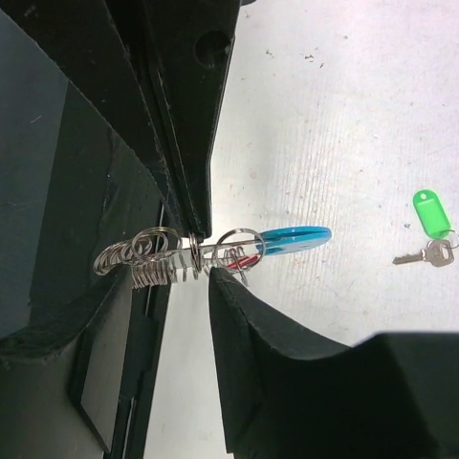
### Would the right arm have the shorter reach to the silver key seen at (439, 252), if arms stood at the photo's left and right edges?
Yes

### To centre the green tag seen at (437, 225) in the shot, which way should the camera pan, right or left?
Right

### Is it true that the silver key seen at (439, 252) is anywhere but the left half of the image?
Yes

